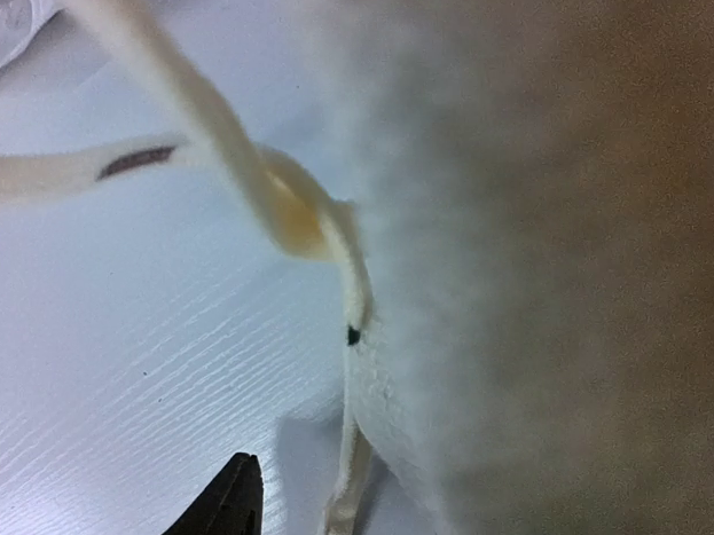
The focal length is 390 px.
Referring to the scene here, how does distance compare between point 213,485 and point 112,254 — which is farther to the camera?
point 112,254

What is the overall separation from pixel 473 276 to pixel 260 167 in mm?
79

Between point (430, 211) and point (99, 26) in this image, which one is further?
point (99, 26)

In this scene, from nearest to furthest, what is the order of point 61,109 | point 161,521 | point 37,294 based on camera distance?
point 161,521 → point 37,294 → point 61,109

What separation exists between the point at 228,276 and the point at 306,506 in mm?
78

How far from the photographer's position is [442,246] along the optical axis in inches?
4.64

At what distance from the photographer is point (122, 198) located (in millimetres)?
134

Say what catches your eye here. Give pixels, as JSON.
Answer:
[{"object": "hanging tie", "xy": [357, 498]}]

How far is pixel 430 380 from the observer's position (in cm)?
10.8

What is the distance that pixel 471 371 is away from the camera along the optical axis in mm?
107

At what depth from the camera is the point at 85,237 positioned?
0.433ft

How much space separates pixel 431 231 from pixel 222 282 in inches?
2.70

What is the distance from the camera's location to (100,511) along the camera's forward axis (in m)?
0.11

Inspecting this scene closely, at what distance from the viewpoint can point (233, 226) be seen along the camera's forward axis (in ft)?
0.42

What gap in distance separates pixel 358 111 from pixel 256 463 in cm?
11.9

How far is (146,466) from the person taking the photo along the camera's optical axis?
11.1 cm

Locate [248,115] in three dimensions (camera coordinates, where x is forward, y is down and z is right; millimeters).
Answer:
(137, -57, -41)

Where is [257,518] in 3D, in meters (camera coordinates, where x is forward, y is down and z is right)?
(0.088, 0.067, -0.026)
